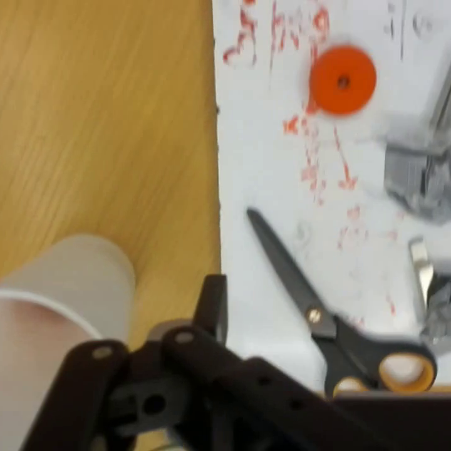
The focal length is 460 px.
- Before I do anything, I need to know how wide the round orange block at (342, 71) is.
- 3.7 cm
